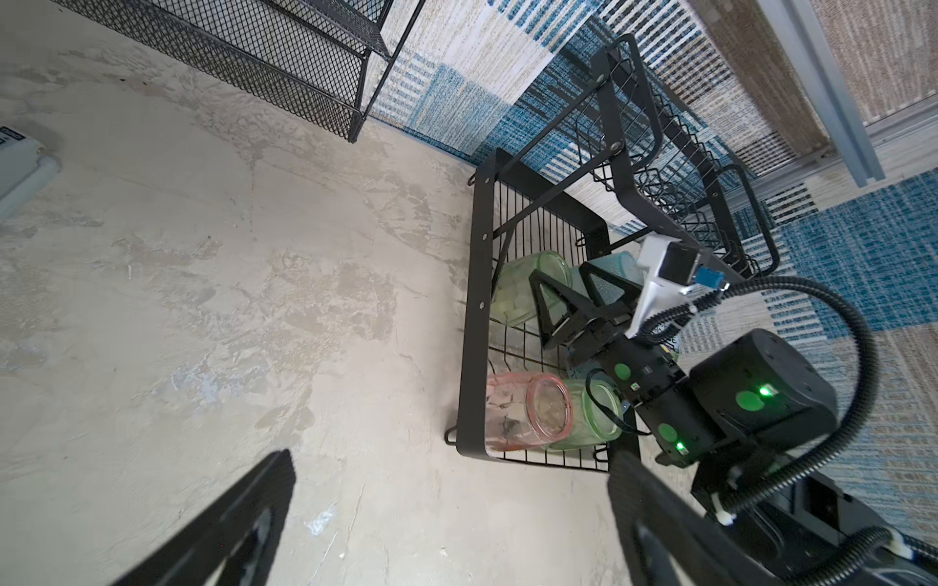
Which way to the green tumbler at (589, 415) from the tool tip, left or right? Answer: right
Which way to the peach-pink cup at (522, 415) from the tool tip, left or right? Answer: right
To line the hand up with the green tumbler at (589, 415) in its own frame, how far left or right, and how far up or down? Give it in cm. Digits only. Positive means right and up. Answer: 15.1, -19.9
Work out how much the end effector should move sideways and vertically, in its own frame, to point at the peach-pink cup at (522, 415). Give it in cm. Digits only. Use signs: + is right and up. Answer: 6.8, -16.6
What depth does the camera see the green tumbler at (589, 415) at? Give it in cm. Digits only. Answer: 36.5
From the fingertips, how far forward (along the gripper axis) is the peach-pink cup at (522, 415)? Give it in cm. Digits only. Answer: 17.2
